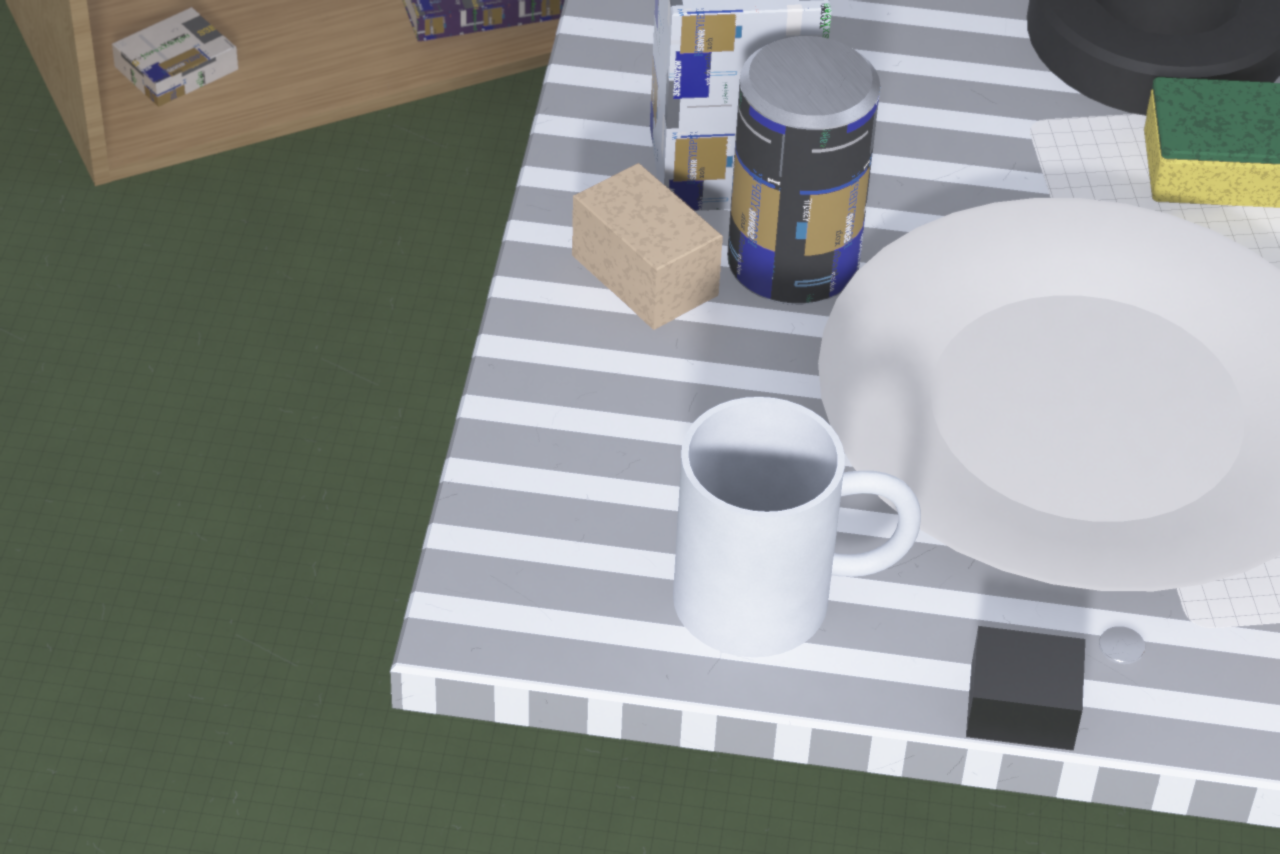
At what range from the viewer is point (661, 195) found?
56.81 inches

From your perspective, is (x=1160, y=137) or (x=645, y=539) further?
(x=1160, y=137)

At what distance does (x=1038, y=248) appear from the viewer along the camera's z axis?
1.468 metres

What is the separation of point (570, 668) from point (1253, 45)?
53.1 cm

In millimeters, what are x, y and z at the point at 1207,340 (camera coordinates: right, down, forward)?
(276, -42, 1437)

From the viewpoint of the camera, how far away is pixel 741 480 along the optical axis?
1.313 metres

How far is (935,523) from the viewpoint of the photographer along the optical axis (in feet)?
4.373

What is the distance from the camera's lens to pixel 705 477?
4.262 ft

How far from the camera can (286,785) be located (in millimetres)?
2082

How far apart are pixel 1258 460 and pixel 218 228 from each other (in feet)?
4.200

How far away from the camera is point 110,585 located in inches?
86.73

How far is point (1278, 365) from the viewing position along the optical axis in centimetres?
141.9

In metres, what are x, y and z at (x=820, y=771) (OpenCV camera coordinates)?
(0.129, 0.245, 2.105)

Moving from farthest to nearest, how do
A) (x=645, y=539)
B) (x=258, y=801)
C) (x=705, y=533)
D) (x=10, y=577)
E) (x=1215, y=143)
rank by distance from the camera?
(x=10, y=577) > (x=258, y=801) > (x=1215, y=143) > (x=645, y=539) > (x=705, y=533)

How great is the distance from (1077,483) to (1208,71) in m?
0.282

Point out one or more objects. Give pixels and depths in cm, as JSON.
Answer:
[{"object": "can", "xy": [801, 169], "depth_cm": 138.3}, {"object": "coin", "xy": [1122, 645], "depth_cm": 130.8}]

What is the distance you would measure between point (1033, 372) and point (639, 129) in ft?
0.847
